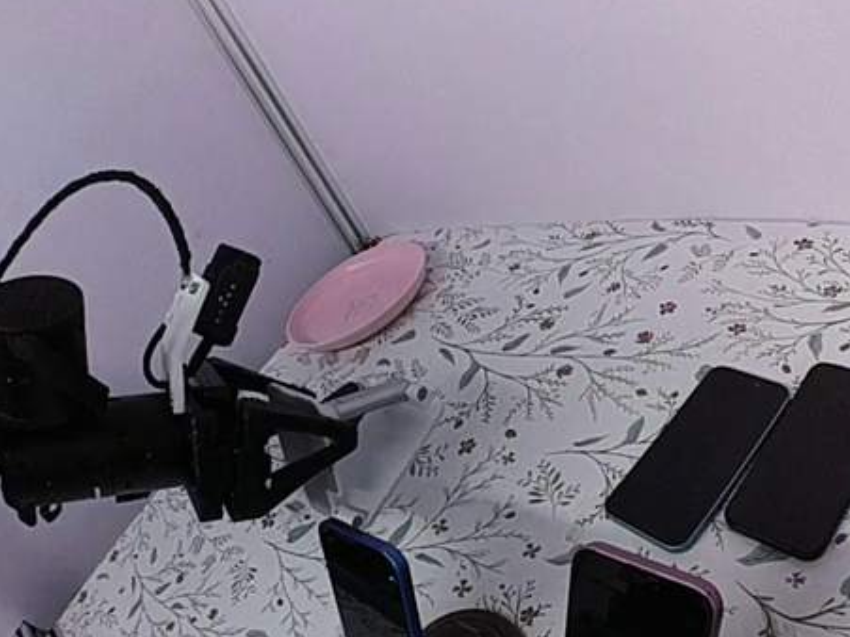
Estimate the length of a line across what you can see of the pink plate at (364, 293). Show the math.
Physical size ≈ 19.6 cm
Edge pixels: (292, 342), (424, 254)
Apparent size = √((424 − 292)² + (342 − 254)²) = 159 px
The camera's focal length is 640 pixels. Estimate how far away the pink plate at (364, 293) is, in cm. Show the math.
Distance from the camera = focal length × physical size / apparent size = 640 × 19.6 / 159 = 78.9 cm
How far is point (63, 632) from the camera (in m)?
0.597
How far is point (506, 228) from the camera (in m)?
0.780
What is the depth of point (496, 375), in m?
0.583
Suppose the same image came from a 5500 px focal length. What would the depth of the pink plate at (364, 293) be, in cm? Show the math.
Distance from the camera = focal length × physical size / apparent size = 5500 × 19.6 / 159 = 678.0 cm
